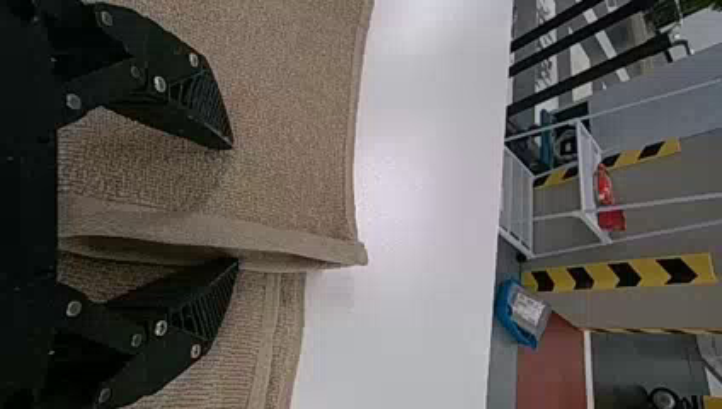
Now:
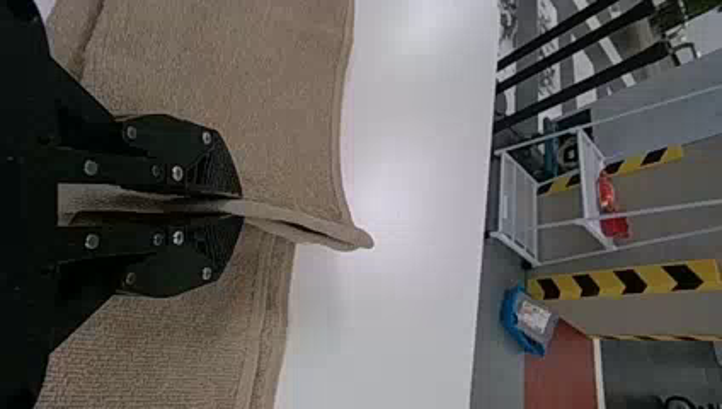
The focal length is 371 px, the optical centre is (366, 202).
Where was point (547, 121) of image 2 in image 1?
[544, 113]
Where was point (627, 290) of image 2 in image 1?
[621, 283]
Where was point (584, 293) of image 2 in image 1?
[578, 286]
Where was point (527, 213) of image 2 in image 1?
[522, 206]
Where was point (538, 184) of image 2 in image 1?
[535, 177]
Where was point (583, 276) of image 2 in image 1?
[577, 269]
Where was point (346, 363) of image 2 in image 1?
[359, 356]
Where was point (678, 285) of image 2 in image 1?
[672, 278]
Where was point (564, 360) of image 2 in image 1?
[556, 352]
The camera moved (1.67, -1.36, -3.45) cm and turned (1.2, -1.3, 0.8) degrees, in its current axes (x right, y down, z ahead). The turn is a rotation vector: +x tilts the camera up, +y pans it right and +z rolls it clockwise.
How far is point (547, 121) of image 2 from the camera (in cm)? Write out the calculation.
In image 1: (544, 113)
Lens distortion: small
Corrected for the turn = (544, 113) rotated by (-1.2, 1.3, -0.8) degrees = (552, 118)
Parallax in x = 552 - 547 = 5 px, too small to triangulate
Depth by eye ≈ 248.9 cm
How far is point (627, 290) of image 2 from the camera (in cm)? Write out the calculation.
In image 1: (621, 283)
Lens distortion: small
Corrected for the turn = (621, 283) rotated by (-1.2, 1.3, -0.8) degrees = (636, 289)
Parallax in x = 636 - 627 = 9 px, too small to triangulate
Depth by eye ≈ 170.3 cm
